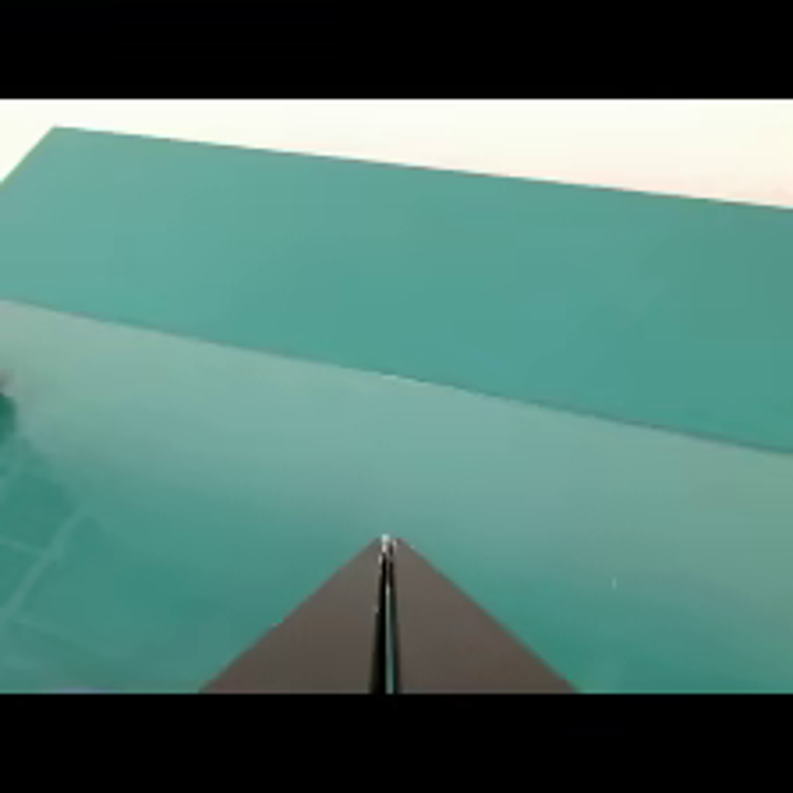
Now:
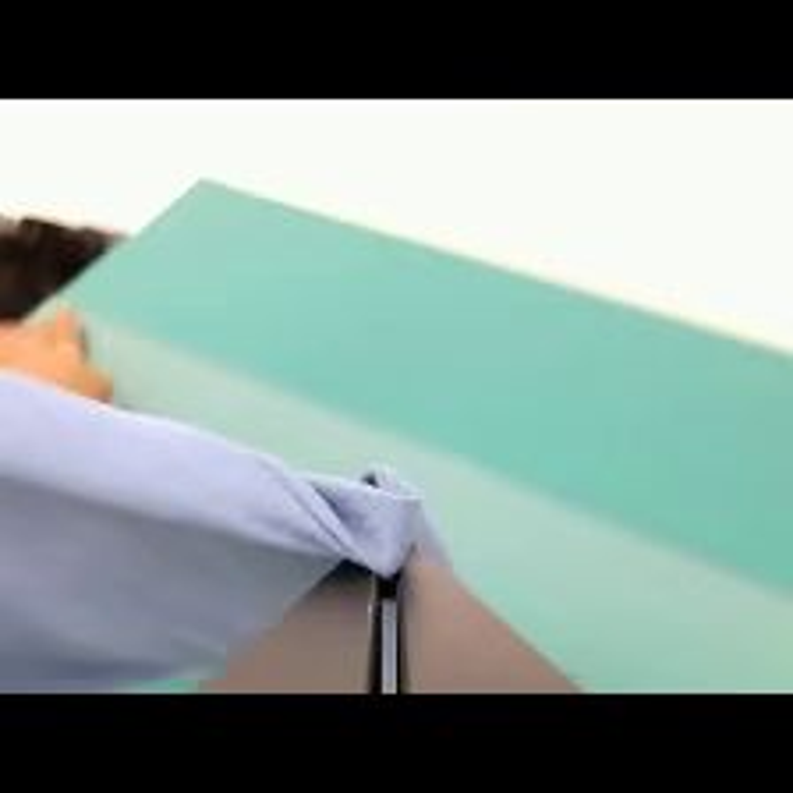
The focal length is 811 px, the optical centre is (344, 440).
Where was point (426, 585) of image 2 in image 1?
on the gripper
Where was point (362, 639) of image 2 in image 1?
on the gripper
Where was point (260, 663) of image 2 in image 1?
on the gripper
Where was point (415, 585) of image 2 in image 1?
on the gripper
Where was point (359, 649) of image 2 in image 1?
on the gripper
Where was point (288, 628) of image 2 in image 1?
on the gripper
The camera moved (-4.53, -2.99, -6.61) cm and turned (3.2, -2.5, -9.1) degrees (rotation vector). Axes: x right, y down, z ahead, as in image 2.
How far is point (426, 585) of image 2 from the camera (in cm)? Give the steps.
In image 1: it moves with the camera, so can't triangulate
Depth: about 14.3 cm
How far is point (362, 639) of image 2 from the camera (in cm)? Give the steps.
In image 1: it moves with the camera, so can't triangulate
Depth: about 11.9 cm
